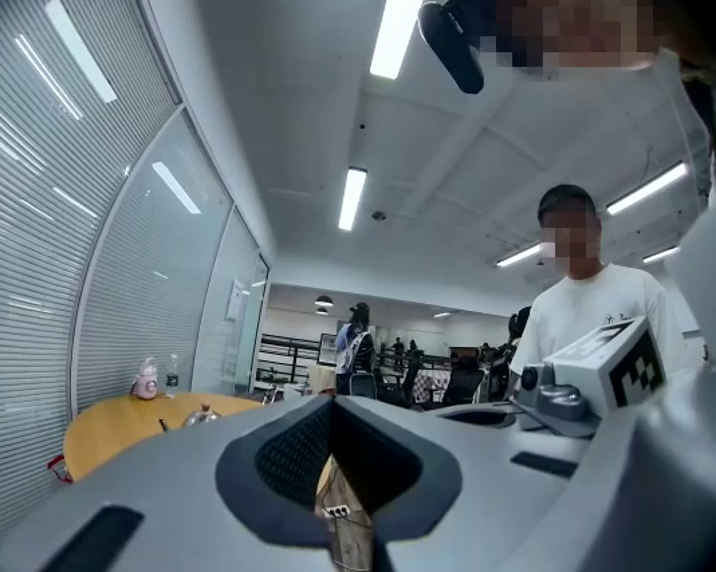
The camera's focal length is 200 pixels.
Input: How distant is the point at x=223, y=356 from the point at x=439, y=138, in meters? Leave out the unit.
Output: 3.9
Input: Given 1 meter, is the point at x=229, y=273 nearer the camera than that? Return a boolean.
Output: false
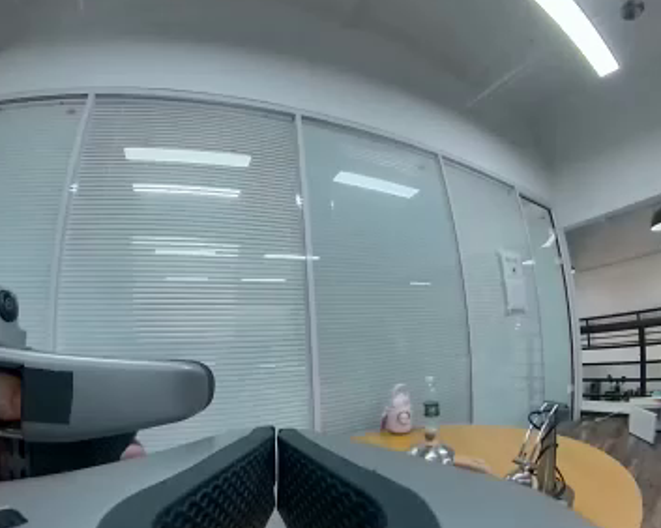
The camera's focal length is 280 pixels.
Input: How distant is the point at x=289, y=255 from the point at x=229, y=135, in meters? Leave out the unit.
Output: 0.7
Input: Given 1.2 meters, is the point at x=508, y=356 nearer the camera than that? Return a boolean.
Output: false
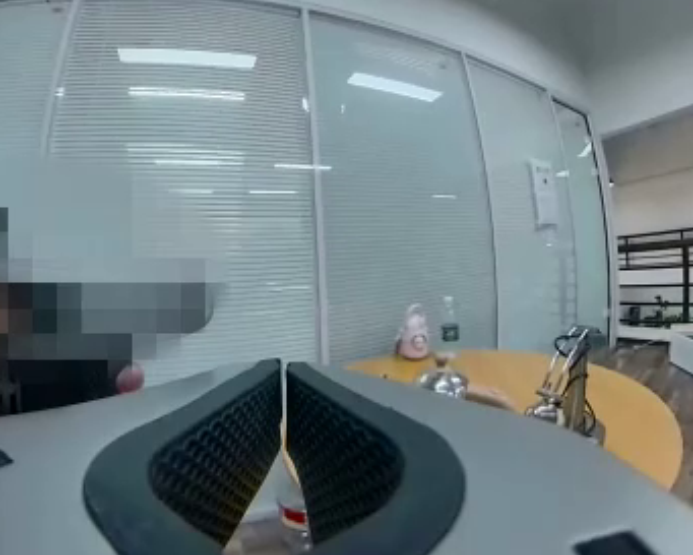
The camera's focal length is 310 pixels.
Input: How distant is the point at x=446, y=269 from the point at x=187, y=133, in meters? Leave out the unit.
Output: 1.4
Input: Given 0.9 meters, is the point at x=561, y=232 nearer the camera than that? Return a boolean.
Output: false
